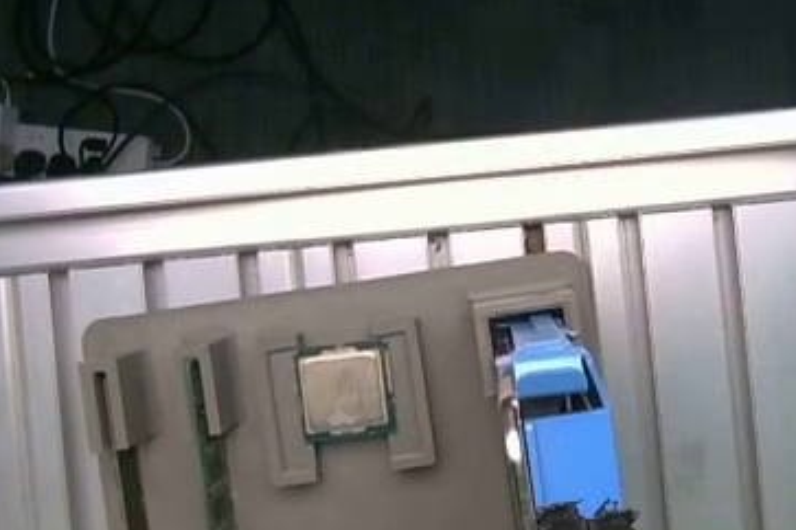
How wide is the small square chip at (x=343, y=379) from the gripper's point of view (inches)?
Roughly 1.4 inches
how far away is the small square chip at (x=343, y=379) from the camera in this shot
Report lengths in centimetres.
Roughly 33.9 centimetres
